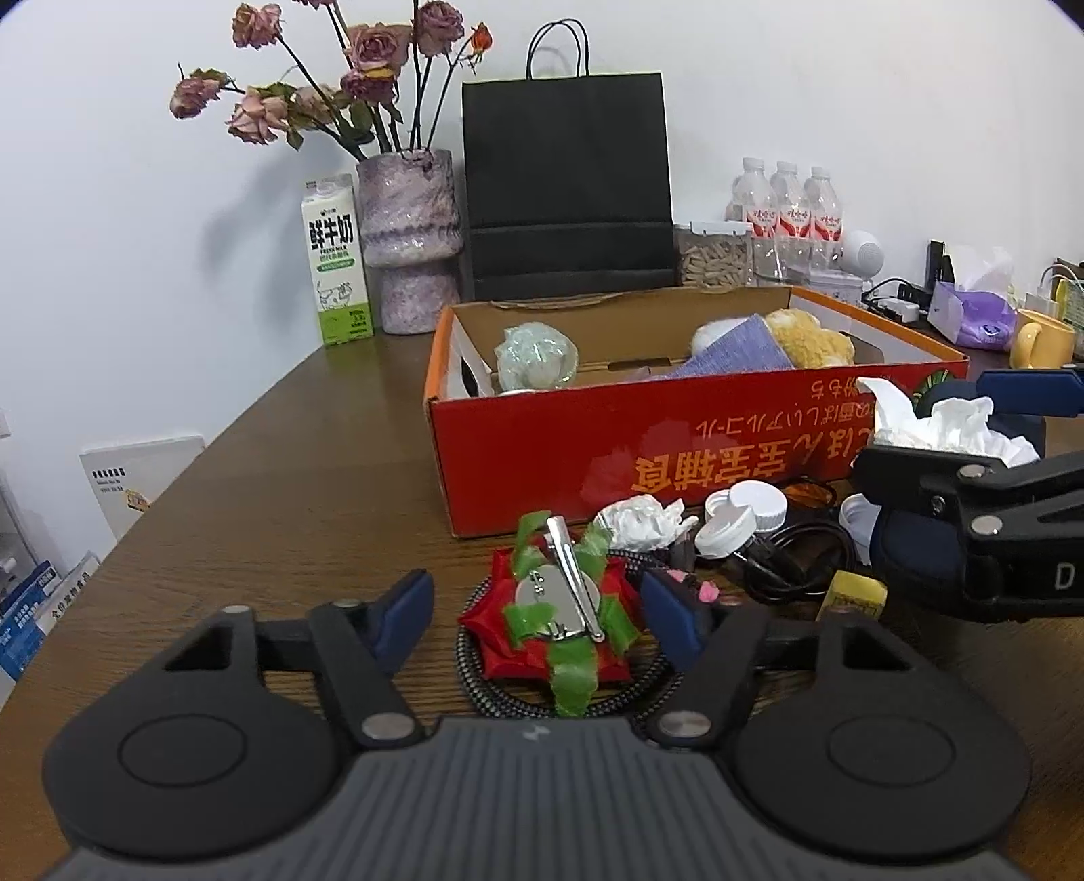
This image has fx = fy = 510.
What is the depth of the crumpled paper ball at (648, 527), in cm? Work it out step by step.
Physical size ≈ 2.6 cm
Opposite edges: (637, 495), (656, 550)
Size in the image = sqrt((656 - 637)^2 + (550 - 495)^2) = 58 px
Distance = focal length * physical size / size in the image = 510 * 2.6 / 58 = 22.9 cm
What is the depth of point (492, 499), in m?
0.230
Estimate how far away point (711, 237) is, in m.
0.593
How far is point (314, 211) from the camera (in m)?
0.572
